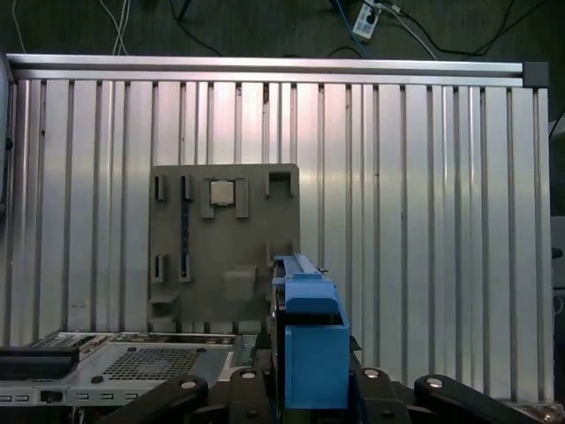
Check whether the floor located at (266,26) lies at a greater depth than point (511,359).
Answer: yep
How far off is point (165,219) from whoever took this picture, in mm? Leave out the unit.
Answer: 488
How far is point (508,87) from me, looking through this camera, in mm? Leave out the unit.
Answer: 514
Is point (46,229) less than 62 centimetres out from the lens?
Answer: yep
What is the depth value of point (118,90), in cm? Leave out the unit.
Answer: 50.0
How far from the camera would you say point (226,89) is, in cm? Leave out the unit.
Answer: 50.4
